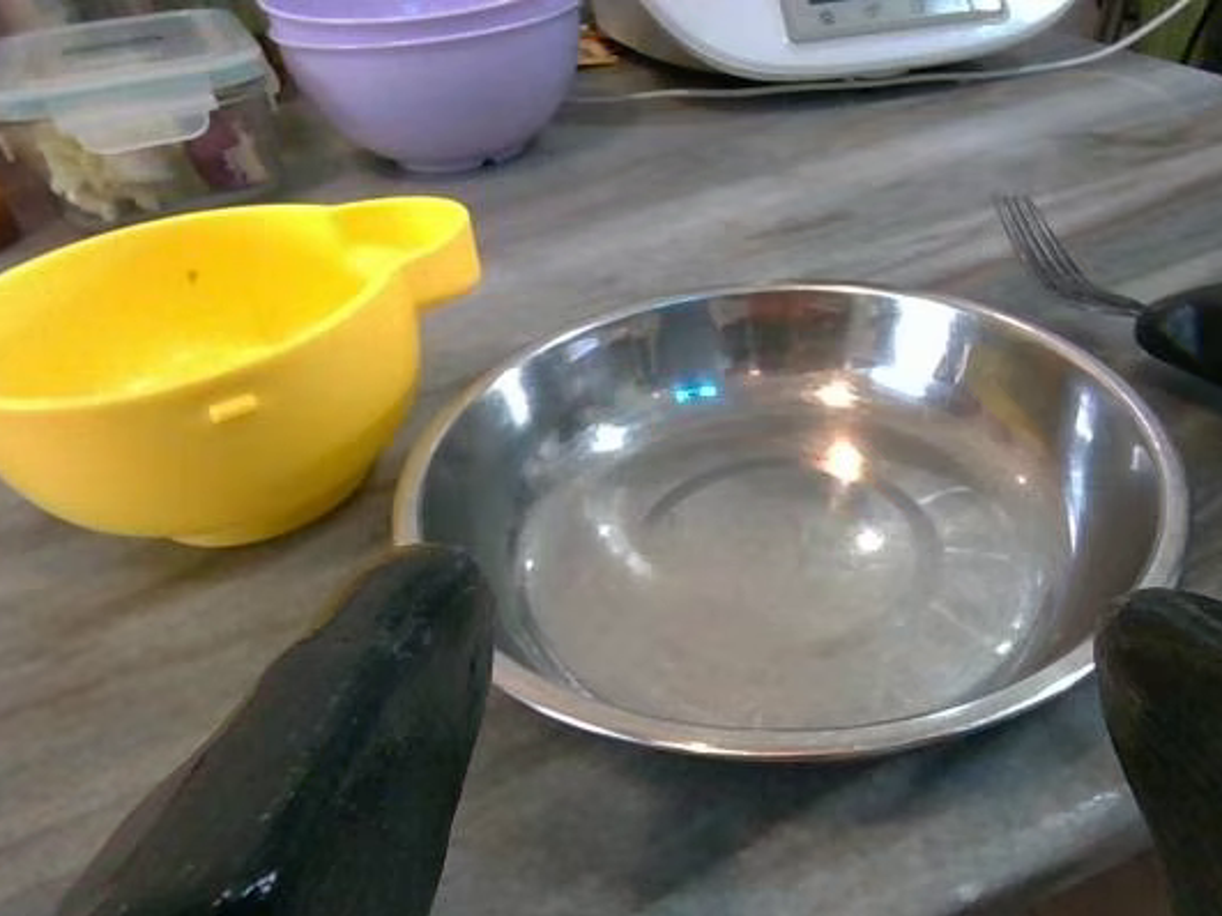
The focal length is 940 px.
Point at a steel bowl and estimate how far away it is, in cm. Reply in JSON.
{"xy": [804, 518], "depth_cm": 22.4}
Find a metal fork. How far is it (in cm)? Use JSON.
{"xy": [1039, 247], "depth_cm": 34.0}
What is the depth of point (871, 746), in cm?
13.8
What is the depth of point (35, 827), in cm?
17.1
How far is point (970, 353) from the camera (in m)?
0.235
